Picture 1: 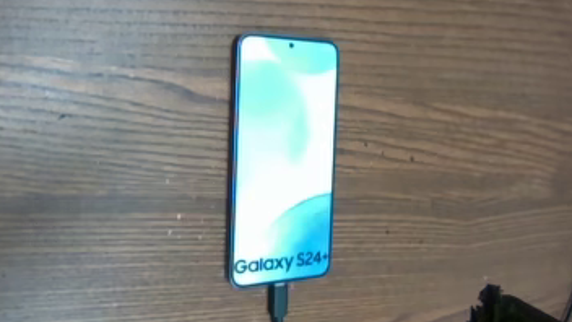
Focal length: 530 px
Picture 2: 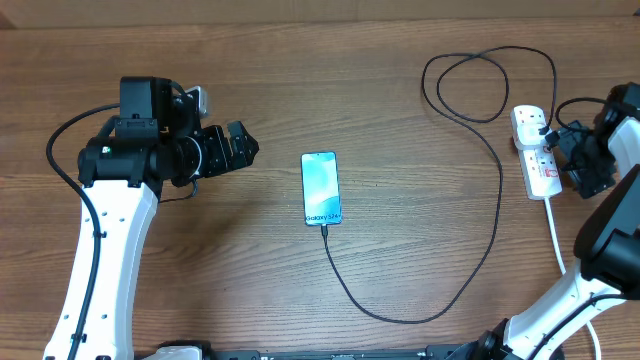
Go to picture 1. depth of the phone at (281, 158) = 339 millimeters.
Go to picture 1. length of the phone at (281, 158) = 156 millimeters.
